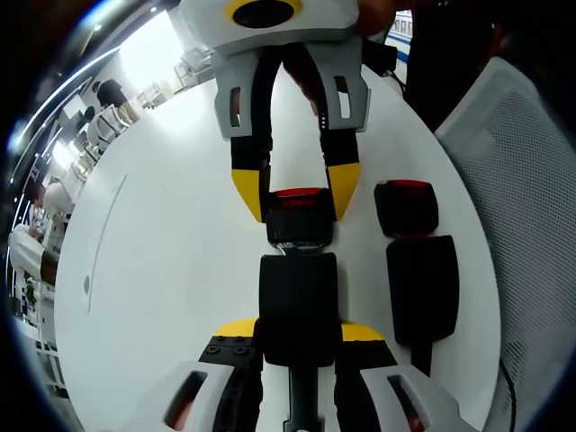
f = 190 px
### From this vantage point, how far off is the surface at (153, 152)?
11.2 in.

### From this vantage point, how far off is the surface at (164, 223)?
7.8 in.

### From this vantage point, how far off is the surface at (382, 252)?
6.0 in.

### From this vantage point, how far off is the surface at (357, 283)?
5.7 in.

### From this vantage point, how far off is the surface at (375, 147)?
8.0 in.

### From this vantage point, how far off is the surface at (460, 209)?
6.2 in.

